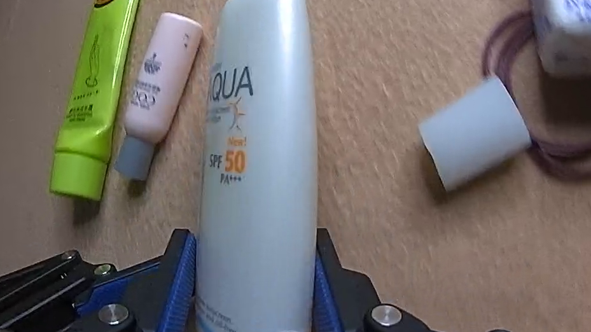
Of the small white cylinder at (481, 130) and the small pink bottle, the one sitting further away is the small pink bottle.
